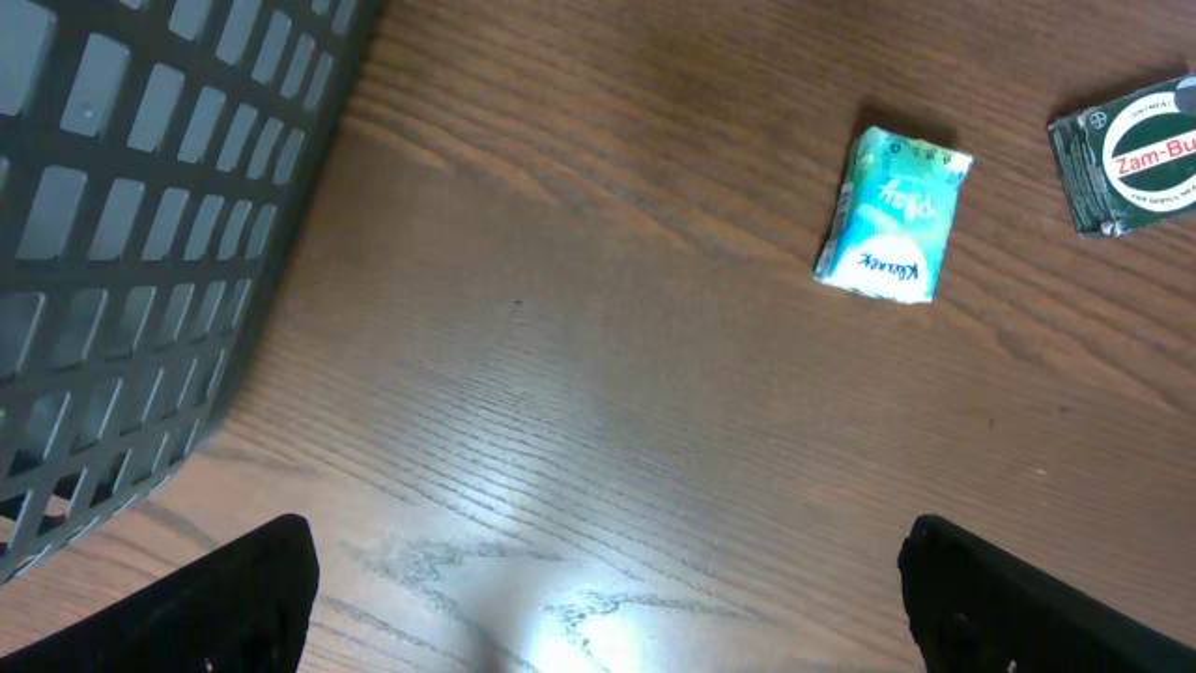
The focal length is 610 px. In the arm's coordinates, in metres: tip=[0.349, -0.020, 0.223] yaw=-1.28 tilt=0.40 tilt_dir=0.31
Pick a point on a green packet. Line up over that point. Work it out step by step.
Green packet: pixel (1124, 143)
Going straight down, the gripper lands at: (605, 375)
Error right in the picture ≈ 0.245 m
Error up in the picture ≈ 0.119 m
Picture right, in the arm's axes = (cos(yaw), sin(yaw)) = (cos(-1.28), sin(-1.28)) = (0.287, -0.958)
Picture up, in the arm's axes = (-sin(yaw), cos(yaw)) = (0.958, 0.287)
Move = error right × picture right + error up × picture up = 0.245 × (0.287, -0.958) + 0.119 × (0.958, 0.287) = (0.184, -0.201) m
New position = tip + move = (0.349, -0.020) + (0.184, -0.201) = (0.533, -0.221) m
Distance to move = √(0.184² + (-0.201)²) = 0.273 m
Already lined up (within 0.02 m)? 0.273 ≥ 0.02, so no
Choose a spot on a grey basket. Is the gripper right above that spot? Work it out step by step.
Grey basket: pixel (172, 96)
Going straight down, the gripper lands at: (605, 375)
Error right in the picture ≈ -0.132 m
Error up in the picture ≈ 0.101 m
Picture right, in the arm's axes = (cos(yaw), sin(yaw)) = (cos(-1.28), sin(-1.28)) = (0.287, -0.958)
Picture up, in the arm's axes = (-sin(yaw), cos(yaw)) = (0.958, 0.287)
Move = error right × picture right + error up × picture up = -0.132 × (0.287, -0.958) + 0.101 × (0.958, 0.287) = (0.059, 0.155) m
New position = tip + move = (0.349, -0.020) + (0.059, 0.155) = (0.408, 0.135) m
Distance to move = √(0.059² + 0.155²) = 0.166 m
Lined up (within 0.02 m)? 0.166 ≥ 0.02, so no
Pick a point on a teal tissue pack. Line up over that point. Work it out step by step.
Teal tissue pack: pixel (899, 195)
Going straight down, the gripper lands at: (605, 375)
Error right in the picture ≈ 0.137 m
Error up in the picture ≈ 0.092 m
Picture right, in the arm's axes = (cos(yaw), sin(yaw)) = (cos(-1.28), sin(-1.28)) = (0.287, -0.958)
Picture up, in the arm's axes = (-sin(yaw), cos(yaw)) = (0.958, 0.287)
Move = error right × picture right + error up × picture up = 0.137 × (0.287, -0.958) + 0.092 × (0.958, 0.287) = (0.127, -0.105) m
New position = tip + move = (0.349, -0.020) + (0.127, -0.105) = (0.476, -0.125) m
Distance to move = √(0.127² + (-0.105)²) = 0.165 m
Already lined up (within 0.02 m)? 0.165 ≥ 0.02, so no
